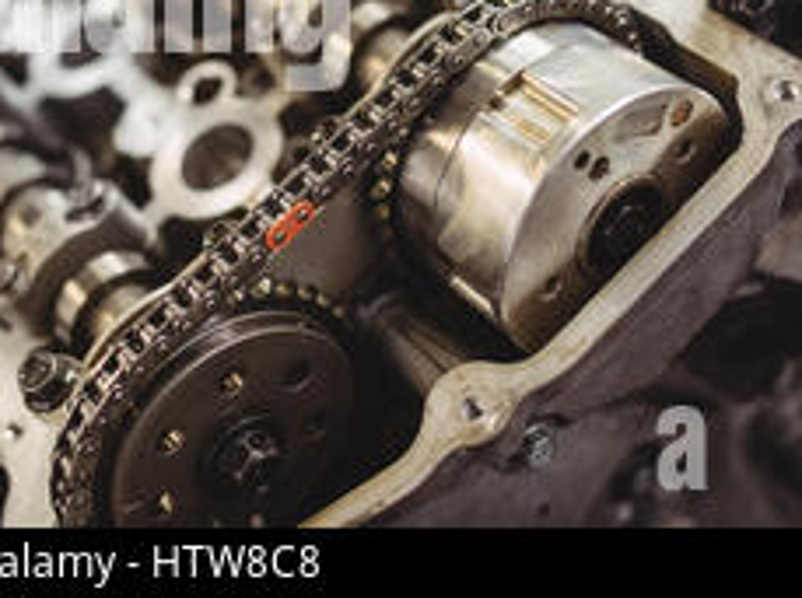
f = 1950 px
[request] From this photo, how wide is the silver metal cylinder?
[reply] 10.1 cm
[request] Tell me the distance between the camera and the silver metal cylinder.
[reply] 62.9 cm
[request] The timing chain at x=299, y=204 from the silver metal cylinder at x=551, y=173, distance?
[reply] 8.7 cm
